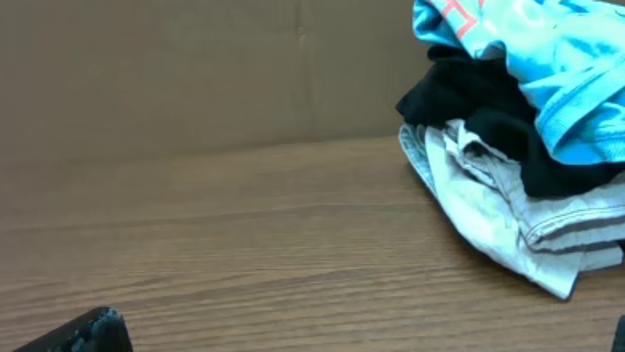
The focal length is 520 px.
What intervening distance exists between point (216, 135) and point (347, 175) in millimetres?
202

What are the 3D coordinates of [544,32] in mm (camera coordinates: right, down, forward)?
(163, -100, 343)

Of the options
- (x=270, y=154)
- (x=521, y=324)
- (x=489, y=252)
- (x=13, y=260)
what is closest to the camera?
(x=521, y=324)

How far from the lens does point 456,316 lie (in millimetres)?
350

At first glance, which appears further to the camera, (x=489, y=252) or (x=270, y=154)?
(x=270, y=154)

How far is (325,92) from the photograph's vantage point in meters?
0.62

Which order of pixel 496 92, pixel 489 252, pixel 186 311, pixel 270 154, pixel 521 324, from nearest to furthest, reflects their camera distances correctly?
pixel 521 324, pixel 489 252, pixel 496 92, pixel 186 311, pixel 270 154

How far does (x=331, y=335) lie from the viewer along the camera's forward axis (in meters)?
0.36

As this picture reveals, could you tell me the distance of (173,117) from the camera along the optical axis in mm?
669

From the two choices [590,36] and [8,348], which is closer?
[590,36]

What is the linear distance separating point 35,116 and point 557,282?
64.4 cm

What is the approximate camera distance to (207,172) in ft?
2.06

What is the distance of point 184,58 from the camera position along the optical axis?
0.62 m

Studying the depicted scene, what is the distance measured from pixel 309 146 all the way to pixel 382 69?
0.13 meters

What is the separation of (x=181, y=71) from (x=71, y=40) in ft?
0.43

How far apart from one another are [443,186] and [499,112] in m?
0.07

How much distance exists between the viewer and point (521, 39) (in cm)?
34.4

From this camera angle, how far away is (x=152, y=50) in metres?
0.62

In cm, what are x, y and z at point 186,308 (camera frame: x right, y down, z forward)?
(-9.4, 9.9, 41.2)

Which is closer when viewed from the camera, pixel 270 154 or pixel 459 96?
pixel 459 96

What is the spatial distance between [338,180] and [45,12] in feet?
1.27

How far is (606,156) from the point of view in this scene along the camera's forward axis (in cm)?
31.2

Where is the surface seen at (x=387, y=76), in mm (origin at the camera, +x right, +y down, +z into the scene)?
(89, -118, 600)
